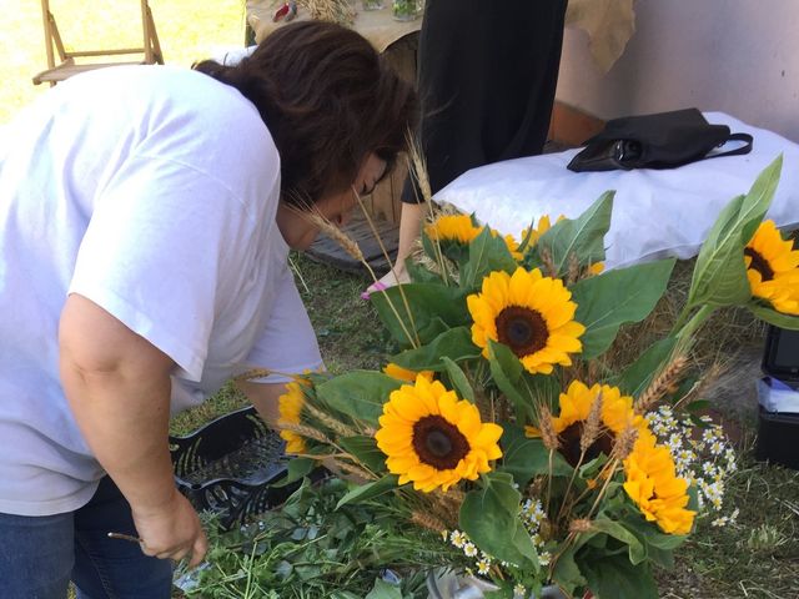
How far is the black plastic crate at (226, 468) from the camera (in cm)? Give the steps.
Endpoints: (179, 489), (284, 443)
True span ≈ 26.2 cm
Apparent span = √((284 − 179)² + (489 − 443)²) = 115 px
Focal length ≈ 840 px
Distance from the camera = focal length × true span / apparent span = 840 × 26.2 / 115 = 191.4 cm
